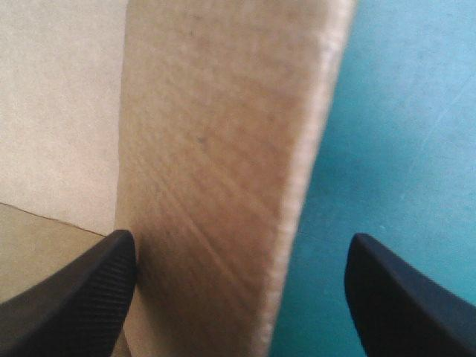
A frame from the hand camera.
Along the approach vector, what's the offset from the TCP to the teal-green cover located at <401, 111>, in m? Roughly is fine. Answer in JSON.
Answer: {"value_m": 0.05}
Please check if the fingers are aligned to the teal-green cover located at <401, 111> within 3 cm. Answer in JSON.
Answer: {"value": false}
